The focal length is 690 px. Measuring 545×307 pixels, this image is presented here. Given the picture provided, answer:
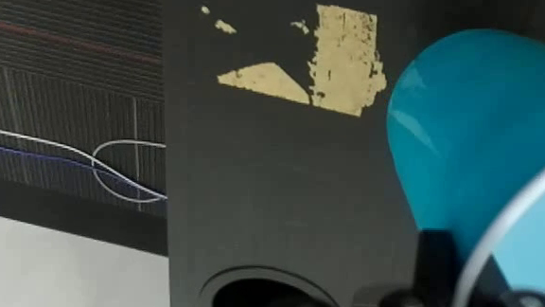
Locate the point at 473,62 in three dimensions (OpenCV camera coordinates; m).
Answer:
(0.060, -0.027, 0.206)

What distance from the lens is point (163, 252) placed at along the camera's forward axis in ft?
4.50

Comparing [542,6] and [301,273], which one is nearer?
[542,6]

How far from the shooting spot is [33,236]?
1358 millimetres

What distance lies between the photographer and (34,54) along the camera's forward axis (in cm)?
123.6

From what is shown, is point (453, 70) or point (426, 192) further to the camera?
point (453, 70)

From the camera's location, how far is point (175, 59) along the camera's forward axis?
1.020 feet

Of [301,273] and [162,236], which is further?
[162,236]

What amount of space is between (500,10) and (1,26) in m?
1.11

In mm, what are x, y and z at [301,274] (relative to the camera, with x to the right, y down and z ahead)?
(16, 67, 381)

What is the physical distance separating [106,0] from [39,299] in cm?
53.3

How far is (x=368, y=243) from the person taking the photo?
35.4 centimetres

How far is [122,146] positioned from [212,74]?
3.444 ft

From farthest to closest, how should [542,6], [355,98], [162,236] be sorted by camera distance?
[162,236]
[355,98]
[542,6]

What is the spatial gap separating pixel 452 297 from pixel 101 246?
1296mm

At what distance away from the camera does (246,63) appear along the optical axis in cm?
30.3

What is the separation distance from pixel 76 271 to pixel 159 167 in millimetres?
247

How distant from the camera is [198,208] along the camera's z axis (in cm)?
36.7

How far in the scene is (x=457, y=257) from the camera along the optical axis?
0.495ft

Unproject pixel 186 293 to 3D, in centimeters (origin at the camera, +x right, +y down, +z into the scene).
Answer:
(-5.1, 8.3, 41.4)

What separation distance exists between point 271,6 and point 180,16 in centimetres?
4.0

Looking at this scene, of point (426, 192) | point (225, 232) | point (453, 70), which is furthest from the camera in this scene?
point (225, 232)

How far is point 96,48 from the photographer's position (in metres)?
1.20
